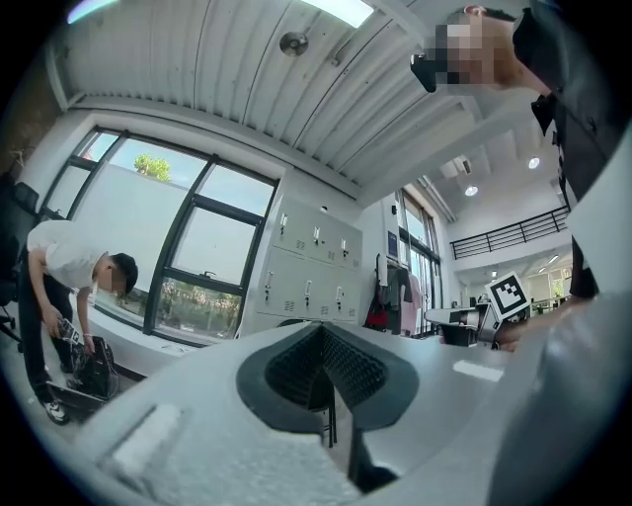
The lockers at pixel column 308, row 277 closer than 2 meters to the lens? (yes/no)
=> Yes
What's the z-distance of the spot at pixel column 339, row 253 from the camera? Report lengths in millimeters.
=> 1295 millimeters
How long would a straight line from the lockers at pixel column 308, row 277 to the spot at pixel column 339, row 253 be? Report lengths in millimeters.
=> 373 millimeters
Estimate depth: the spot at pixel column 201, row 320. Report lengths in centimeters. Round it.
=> 122 centimeters
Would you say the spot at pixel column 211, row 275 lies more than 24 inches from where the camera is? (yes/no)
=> Yes
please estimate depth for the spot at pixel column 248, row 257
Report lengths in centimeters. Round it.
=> 157 centimeters
